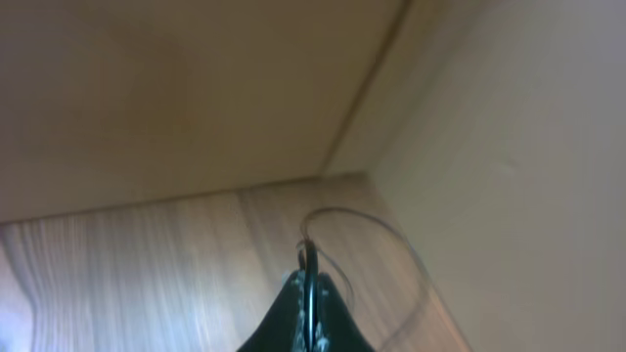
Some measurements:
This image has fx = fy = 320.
[request] I want the one farther from the camera, pixel (409, 66) or pixel (189, 27).
[reply] pixel (409, 66)
[request] Between pixel (48, 198) and pixel (409, 66), what's the distance in cm?
[reply] 52 cm
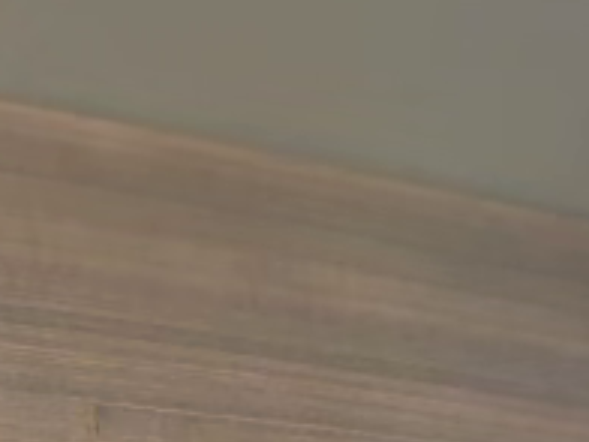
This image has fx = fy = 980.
[request] I want the one farther from the camera, pixel (518, 28) or pixel (220, 347).
[reply] pixel (518, 28)
[request] Between pixel (238, 85) and pixel (386, 308), what's the distance in cm?
[reply] 19 cm
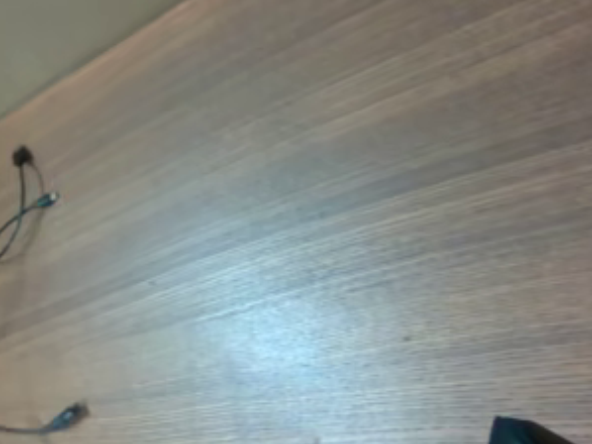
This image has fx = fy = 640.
[request] I want the one farther from the camera, pixel (62, 0) or pixel (373, 234).
[reply] pixel (62, 0)
[request] Between pixel (357, 264) and pixel (373, 234), what's the distance in cm?
[reply] 2 cm
